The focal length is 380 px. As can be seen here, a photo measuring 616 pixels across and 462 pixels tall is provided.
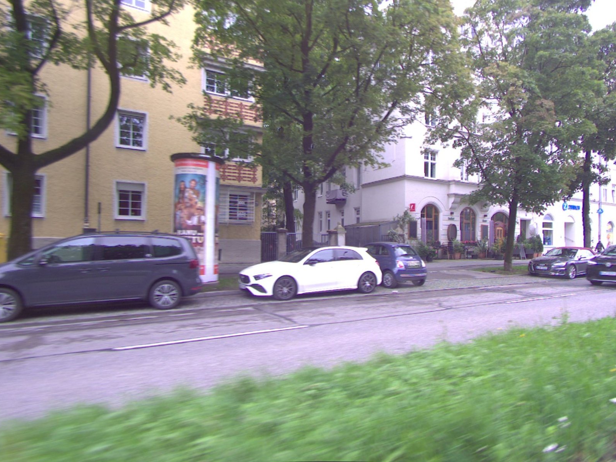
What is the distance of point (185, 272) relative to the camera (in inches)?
358

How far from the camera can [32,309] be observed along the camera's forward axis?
8.66 meters

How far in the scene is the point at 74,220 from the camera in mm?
16487

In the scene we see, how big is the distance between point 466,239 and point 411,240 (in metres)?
5.46

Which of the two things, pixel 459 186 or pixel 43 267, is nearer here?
pixel 43 267

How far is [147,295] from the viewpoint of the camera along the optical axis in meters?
8.71

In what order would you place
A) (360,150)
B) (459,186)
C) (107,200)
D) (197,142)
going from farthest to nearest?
(459,186) > (197,142) > (107,200) > (360,150)

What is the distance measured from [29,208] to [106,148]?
7.81m

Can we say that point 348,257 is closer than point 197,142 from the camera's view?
Yes

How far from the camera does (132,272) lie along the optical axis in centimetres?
858

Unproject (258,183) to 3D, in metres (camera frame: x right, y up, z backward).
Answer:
(-2.56, 2.43, -20.24)

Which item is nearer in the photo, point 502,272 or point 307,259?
point 307,259

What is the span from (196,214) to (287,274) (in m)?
3.48

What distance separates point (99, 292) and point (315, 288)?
5.24 m

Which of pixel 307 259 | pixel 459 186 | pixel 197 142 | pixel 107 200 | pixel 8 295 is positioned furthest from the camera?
pixel 459 186

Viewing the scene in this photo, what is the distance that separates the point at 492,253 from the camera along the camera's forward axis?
27115 mm

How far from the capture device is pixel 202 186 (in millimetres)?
11692

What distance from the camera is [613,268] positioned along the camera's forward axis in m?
13.2

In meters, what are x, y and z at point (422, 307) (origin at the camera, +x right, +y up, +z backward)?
(2.57, -1.63, -8.33)

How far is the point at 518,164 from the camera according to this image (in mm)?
16533

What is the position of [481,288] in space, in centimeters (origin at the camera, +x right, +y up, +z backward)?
(566, -179, -1206)

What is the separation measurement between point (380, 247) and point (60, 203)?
43.2ft

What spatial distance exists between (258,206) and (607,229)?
3906 cm
